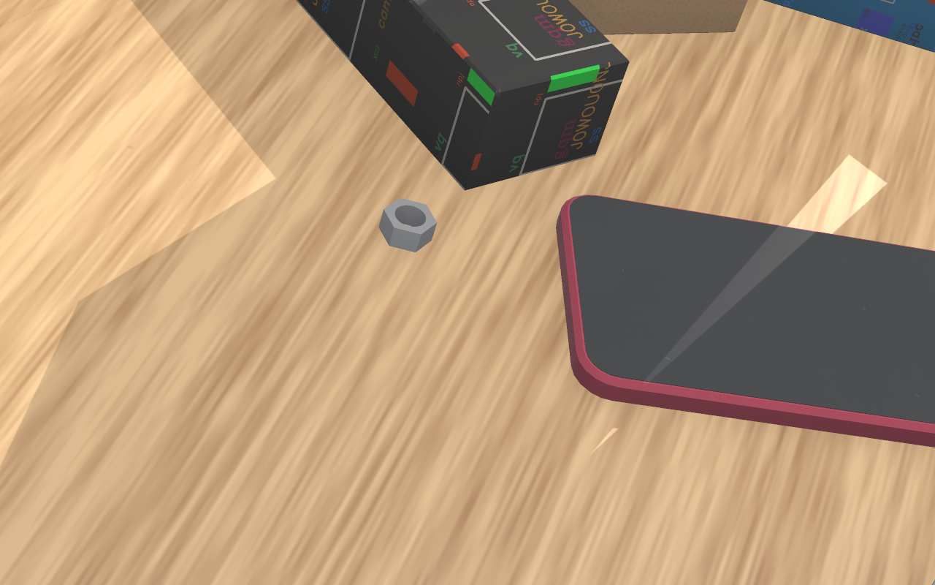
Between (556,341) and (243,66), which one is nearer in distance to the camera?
(556,341)

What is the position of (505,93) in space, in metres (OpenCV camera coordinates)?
(0.010, -0.053, 0.557)

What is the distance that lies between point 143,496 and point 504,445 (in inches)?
3.63

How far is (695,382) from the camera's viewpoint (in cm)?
53.1

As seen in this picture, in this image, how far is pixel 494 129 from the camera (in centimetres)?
56.6

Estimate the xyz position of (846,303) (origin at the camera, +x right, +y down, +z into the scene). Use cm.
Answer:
(10.5, 0.3, 57.0)

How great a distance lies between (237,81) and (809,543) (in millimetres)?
209

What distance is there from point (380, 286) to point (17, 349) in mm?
98

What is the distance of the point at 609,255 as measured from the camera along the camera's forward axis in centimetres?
56.0

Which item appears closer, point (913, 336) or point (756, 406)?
point (756, 406)

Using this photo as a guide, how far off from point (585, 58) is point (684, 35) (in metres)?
0.097

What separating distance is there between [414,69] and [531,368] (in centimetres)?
10.2

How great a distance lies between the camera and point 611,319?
54.1 centimetres

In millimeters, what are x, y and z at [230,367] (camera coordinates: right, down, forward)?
(-58, 18, 506)

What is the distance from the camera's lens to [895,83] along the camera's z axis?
67.3 cm

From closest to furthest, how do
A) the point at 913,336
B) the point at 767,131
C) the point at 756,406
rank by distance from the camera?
the point at 756,406
the point at 913,336
the point at 767,131

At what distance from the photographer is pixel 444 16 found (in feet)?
1.883

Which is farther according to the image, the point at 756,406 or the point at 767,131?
the point at 767,131

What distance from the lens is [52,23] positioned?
589 millimetres

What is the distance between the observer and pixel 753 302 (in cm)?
56.0

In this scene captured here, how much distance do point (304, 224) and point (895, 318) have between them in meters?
0.165

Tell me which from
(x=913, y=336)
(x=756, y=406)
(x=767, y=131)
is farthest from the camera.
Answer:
(x=767, y=131)

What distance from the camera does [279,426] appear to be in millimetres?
496
